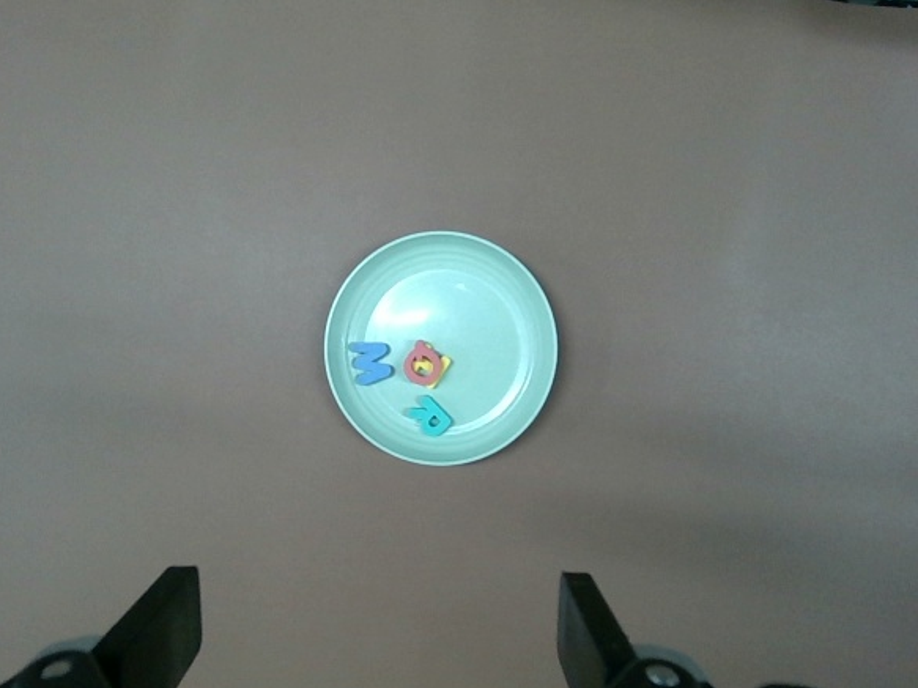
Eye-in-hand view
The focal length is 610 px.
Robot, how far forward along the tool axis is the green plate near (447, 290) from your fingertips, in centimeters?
That'd be 38.4 centimeters.

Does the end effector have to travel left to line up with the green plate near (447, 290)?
no

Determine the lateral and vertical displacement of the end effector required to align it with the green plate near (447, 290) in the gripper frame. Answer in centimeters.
The gripper should go 3.5 centimeters right and 10.1 centimeters up.

